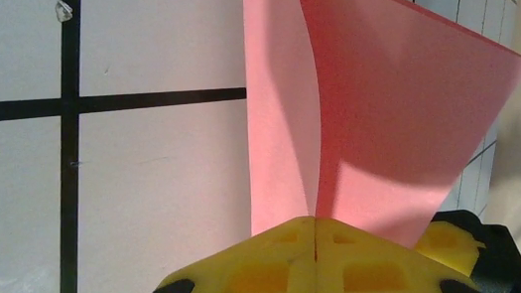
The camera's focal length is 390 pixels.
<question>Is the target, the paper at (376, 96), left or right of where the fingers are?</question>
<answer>Right</answer>
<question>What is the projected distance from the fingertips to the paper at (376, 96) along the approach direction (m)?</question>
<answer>About 0.04 m</answer>
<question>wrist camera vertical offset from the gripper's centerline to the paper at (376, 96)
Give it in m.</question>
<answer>0.02 m up</answer>
